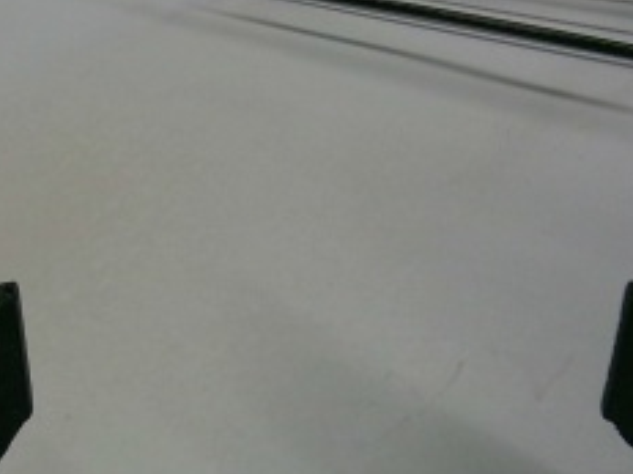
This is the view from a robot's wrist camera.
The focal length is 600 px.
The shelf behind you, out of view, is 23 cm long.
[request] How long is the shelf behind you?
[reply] The shelf behind me is 23 cm long.
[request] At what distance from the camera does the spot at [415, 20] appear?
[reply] About 25.9 centimetres.
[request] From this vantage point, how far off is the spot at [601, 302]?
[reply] About 15.6 centimetres.
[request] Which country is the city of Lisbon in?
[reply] Portugal
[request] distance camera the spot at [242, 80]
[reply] About 25.5 centimetres.
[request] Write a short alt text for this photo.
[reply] A plain pale grey surface seen between two dark gripper fingers.
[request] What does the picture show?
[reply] It shows a mostly bare, pale grey surface with a few faint marks, dark lines across the top right, and a dark gripper finger at each side.
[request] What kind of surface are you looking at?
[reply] I'm looking at a smooth, pale grey or off-white surface, with nothing resting on the part between my fingers.
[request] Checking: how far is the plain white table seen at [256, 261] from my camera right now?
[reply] About 18.6 centimetres.
